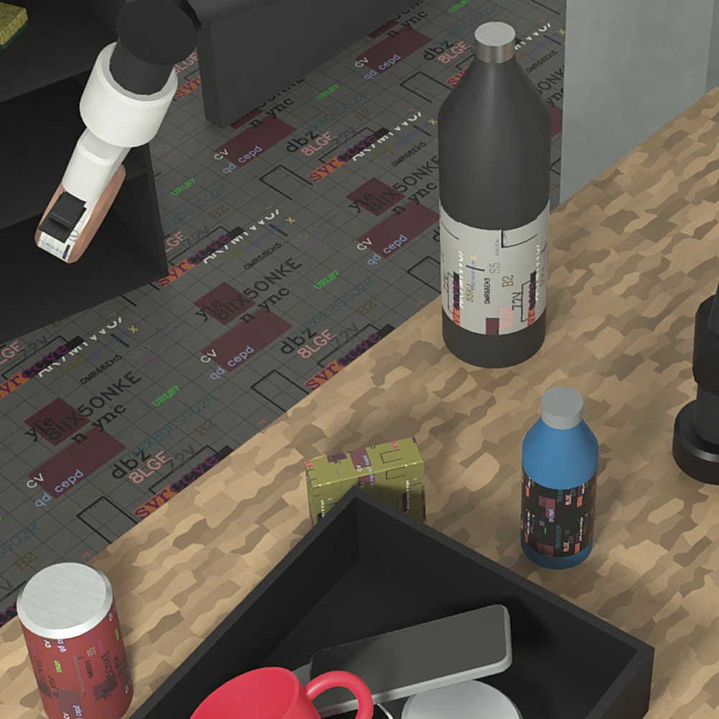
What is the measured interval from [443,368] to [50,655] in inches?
18.21

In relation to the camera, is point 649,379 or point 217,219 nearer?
point 649,379

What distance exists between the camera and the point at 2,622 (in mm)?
2492

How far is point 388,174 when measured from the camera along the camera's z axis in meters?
3.062

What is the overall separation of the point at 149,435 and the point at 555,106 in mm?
903

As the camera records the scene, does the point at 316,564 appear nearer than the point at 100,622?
No

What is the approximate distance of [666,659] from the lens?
4.791 feet

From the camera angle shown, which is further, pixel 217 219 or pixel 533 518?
pixel 217 219

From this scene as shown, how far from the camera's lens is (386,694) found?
136.0 cm

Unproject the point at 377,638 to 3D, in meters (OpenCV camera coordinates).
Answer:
(0.013, 0.198, 1.418)

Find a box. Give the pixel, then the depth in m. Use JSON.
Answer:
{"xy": [370, 474], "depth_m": 1.506}

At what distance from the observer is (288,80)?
321.4 cm

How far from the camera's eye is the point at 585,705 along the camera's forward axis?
1432mm

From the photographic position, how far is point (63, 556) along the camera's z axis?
2.561m

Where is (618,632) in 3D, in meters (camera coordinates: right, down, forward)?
(0.180, 0.189, 1.387)

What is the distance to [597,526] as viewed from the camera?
1551 millimetres

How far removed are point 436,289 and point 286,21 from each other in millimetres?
549

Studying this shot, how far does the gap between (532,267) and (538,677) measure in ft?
1.126

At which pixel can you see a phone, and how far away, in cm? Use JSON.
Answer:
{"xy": [417, 658], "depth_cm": 138.1}
